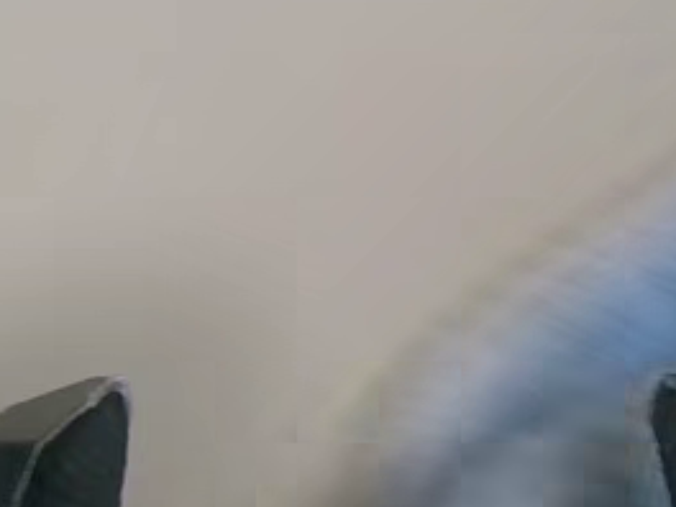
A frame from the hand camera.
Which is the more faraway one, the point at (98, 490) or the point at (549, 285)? point at (549, 285)
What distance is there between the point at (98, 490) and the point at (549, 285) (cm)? 7.2
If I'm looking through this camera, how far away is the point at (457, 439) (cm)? 12.3
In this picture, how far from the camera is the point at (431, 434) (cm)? 12.4
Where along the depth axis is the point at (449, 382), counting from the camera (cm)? 13.0
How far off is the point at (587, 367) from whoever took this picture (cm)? 12.7
